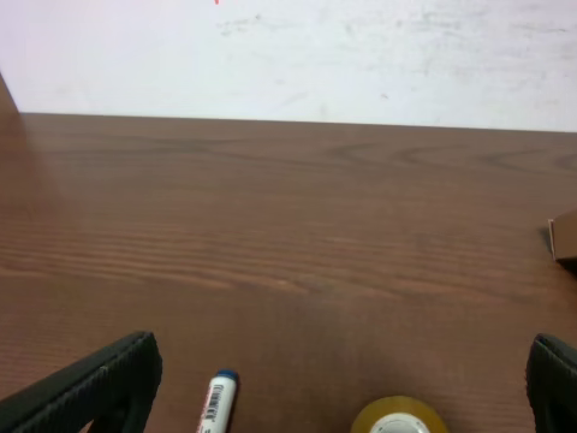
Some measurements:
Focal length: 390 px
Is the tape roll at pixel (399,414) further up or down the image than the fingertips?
The tape roll at pixel (399,414) is further down in the image.

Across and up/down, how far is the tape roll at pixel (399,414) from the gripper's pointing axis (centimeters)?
It's 3.5 cm to the right and 11.9 cm down.

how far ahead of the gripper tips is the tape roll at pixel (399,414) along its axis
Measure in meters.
Close to 0.074 m.

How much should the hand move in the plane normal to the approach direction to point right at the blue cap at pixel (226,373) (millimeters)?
To line the gripper up with the blue cap at pixel (226,373) in its own frame, it should move 68 mm to the left and 120 mm down.

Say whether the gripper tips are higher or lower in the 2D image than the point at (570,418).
The gripper tips are higher in the 2D image.

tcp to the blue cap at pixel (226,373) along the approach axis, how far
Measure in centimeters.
10.2 cm in the pointing direction.

